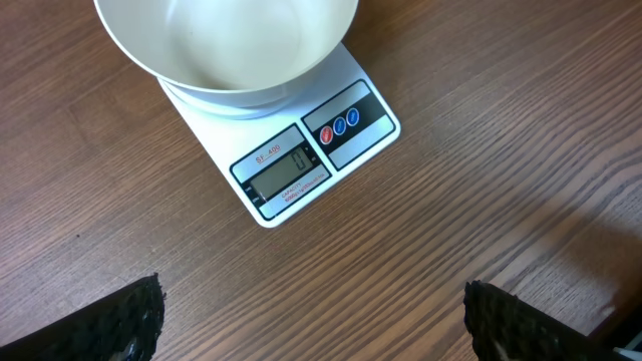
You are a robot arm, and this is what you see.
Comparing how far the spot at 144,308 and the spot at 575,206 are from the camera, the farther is the spot at 575,206.
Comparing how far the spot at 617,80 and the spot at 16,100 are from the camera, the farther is the spot at 617,80.
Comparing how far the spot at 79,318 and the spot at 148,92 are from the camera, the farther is the spot at 148,92.
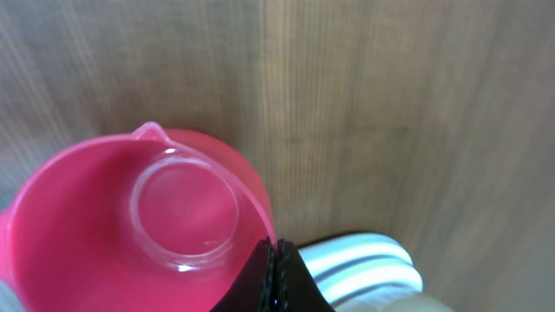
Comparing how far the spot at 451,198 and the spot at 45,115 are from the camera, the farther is the spot at 451,198.
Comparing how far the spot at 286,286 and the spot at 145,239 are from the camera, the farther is the spot at 145,239.
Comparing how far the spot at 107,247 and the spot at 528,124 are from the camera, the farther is the spot at 528,124.
